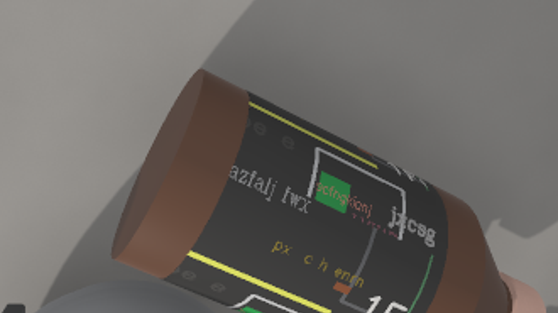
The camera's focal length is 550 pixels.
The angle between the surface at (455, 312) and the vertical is 75°.
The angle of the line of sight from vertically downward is 25°.
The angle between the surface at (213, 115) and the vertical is 34°.
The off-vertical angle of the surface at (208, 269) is 72°.
